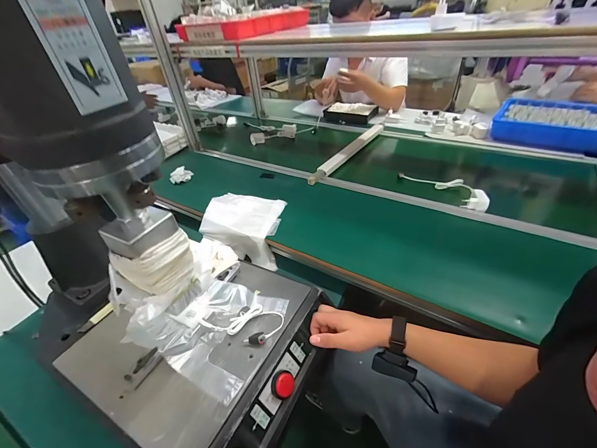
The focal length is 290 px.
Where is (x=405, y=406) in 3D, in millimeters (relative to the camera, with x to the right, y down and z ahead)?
(210, 357, 566)

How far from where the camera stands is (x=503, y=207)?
1092mm

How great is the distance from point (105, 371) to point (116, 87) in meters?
0.46

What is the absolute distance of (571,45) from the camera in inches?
19.31

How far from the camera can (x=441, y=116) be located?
1184 millimetres

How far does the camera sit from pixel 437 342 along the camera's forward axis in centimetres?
47.0

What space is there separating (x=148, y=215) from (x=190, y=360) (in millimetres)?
262

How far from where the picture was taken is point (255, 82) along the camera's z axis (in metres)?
1.37

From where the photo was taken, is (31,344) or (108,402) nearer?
(108,402)

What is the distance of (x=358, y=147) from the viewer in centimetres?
106.6

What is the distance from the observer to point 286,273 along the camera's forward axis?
760 millimetres

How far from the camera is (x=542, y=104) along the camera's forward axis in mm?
1070

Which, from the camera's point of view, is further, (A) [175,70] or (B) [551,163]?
(A) [175,70]

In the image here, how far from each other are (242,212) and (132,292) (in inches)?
16.18

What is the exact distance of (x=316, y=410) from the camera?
3.459 ft

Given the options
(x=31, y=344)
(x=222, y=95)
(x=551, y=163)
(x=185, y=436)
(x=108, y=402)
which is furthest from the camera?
(x=222, y=95)

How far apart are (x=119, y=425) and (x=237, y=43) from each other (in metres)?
0.95

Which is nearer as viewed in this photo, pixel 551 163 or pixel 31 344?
pixel 31 344

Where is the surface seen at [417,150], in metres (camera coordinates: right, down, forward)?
(0.455, -0.282, 1.109)

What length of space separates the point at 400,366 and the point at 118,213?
49.3cm

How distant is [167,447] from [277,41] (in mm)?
905

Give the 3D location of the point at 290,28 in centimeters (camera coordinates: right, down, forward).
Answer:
(-2.6, -66.0, 97.8)

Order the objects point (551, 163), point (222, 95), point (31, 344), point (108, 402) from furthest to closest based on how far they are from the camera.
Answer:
point (222, 95)
point (551, 163)
point (31, 344)
point (108, 402)
